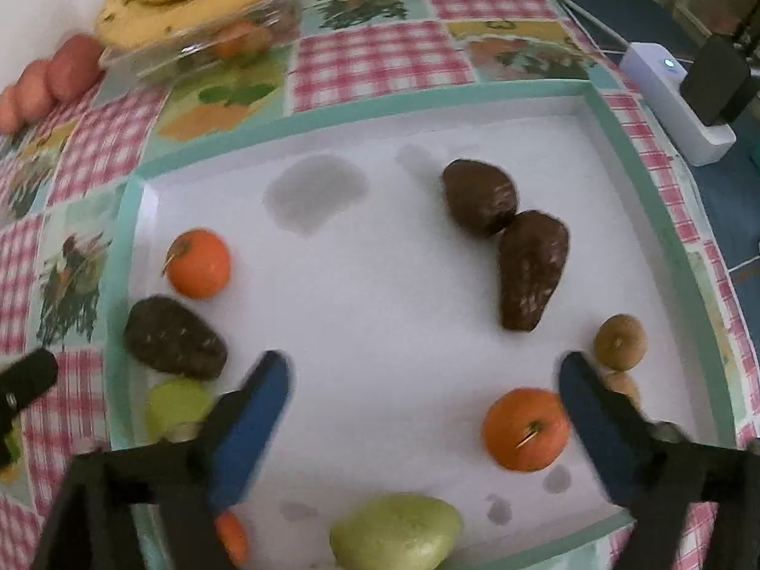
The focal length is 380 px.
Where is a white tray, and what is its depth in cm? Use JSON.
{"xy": [356, 273], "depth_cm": 18.1}
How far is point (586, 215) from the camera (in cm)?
19.6
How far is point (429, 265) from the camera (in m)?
0.183
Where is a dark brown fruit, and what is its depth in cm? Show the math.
Location: (533, 249)
Endpoints: (507, 328), (545, 213)
Apparent size = √((545 − 507)² + (328 − 213)²) = 121 px
Real size ≈ 5.3 cm
Distance from the camera = focal length × real size ÷ apparent size = 380 × 5.3 ÷ 121 = 16.6 cm
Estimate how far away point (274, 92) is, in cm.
23.5
